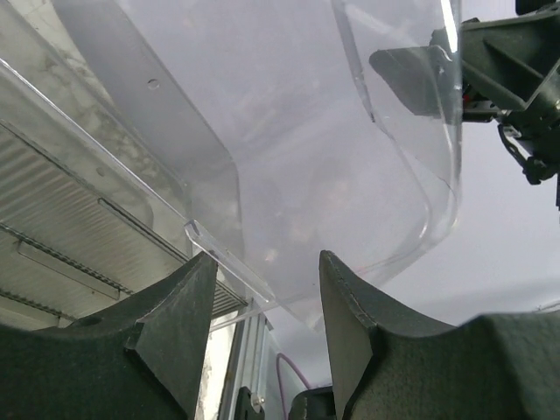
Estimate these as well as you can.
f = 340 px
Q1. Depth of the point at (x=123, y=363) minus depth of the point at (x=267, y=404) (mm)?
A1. -527 millimeters

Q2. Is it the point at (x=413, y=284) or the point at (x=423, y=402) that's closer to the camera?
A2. The point at (x=423, y=402)

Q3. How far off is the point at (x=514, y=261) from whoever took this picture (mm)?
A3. 671 millimeters

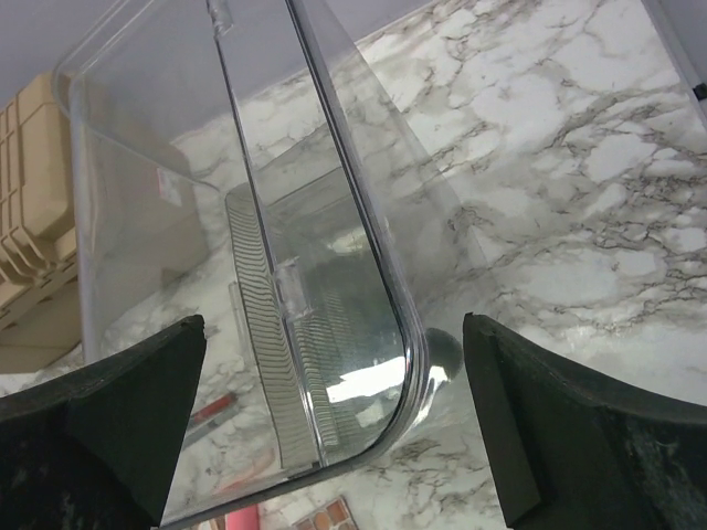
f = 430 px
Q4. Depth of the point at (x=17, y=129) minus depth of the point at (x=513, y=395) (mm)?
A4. 372 millimeters

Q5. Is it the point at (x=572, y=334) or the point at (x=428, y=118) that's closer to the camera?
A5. The point at (x=572, y=334)

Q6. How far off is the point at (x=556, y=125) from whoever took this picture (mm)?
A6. 431 millimeters

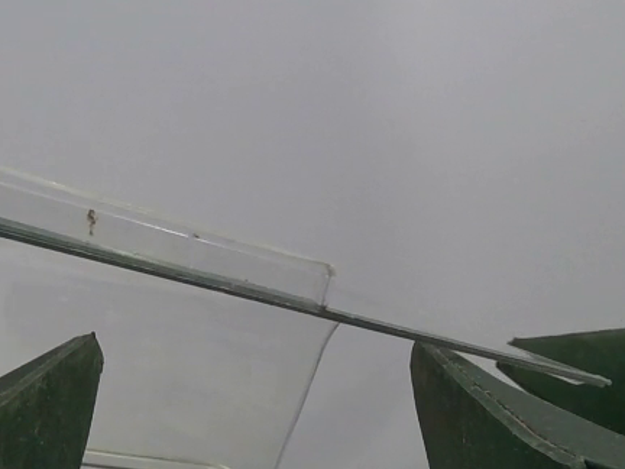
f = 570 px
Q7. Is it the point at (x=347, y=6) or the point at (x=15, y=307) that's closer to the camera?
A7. The point at (x=347, y=6)

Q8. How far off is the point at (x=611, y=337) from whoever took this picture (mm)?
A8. 227 millimeters

